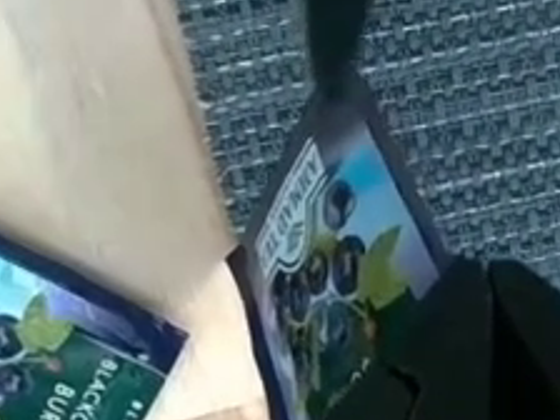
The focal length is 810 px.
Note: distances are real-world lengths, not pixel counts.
What's the straight distance from the spot at pixel (266, 206) over to the spot at pixel (266, 413)? Roughly is fine. Don't use digits.
five centimetres

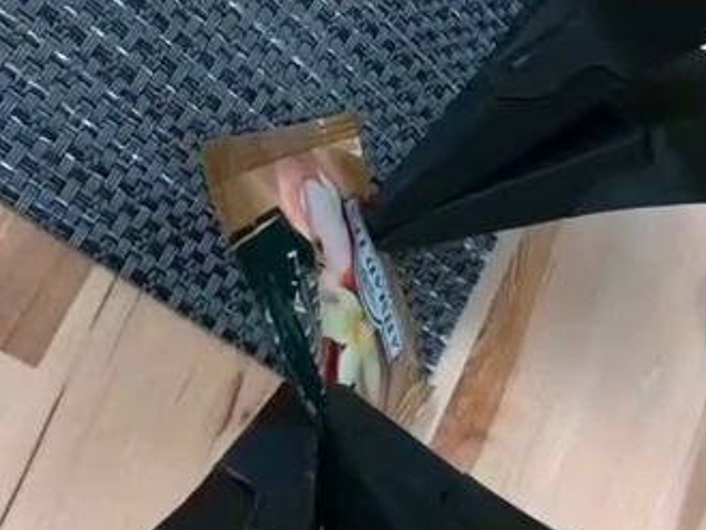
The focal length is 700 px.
What's the straight distance from the spot at pixel (26, 46) over to the spot at pixel (565, 468)? Roughly is fine. Don't use digits.
sixteen centimetres

